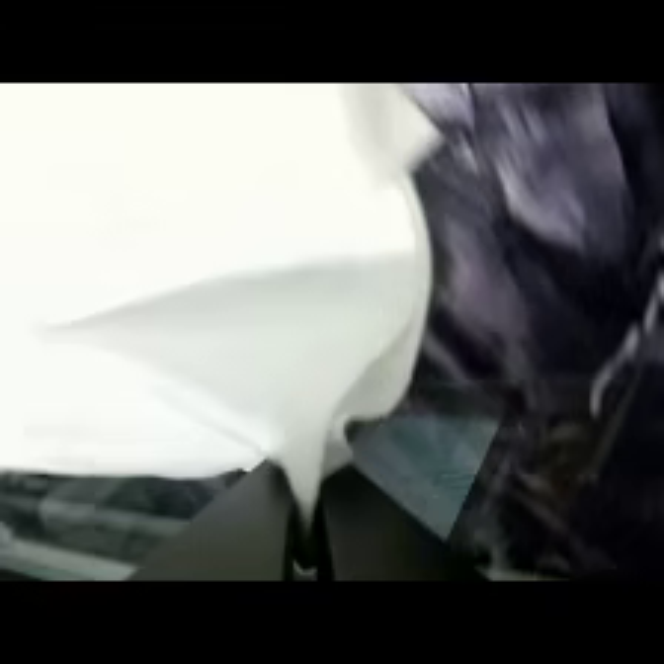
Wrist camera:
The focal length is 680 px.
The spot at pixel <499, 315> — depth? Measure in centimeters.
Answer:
Roughly 19.6 cm from the viewpoint.
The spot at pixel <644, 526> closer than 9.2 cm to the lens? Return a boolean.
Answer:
False
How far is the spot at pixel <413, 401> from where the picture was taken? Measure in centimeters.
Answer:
That's 23.6 cm.
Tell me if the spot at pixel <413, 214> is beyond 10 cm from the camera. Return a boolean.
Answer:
True
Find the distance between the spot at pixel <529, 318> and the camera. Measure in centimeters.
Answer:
About 19.2 cm from the camera.
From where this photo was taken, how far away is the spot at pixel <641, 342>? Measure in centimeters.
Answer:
Looks like 18.0 cm.
